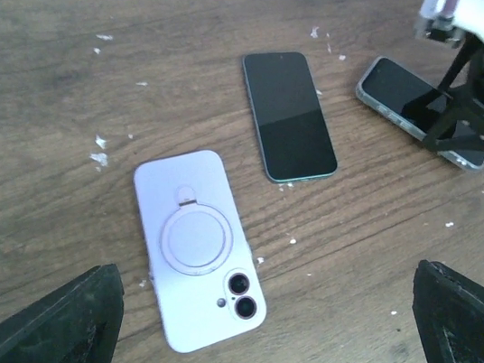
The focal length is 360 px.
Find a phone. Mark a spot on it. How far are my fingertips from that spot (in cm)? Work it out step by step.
Where the fingertips would meet: pixel (267, 284), depth ≈ 9.5 cm
Phone: pixel (202, 270), depth ≈ 27.1 cm
Ahead = object depth - fingertip depth = 27.1 - 9.5 = 17.6 cm
Right of the fingertips ≈ -4.9 cm
Down from the fingertips ≈ 5.3 cm
Total distance = √(ahead² + right² + down²) = √(17.6² + (-4.9)² + 5.3²) = 19.0 cm
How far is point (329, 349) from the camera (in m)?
0.274
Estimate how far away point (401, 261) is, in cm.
31.6
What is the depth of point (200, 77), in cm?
36.5
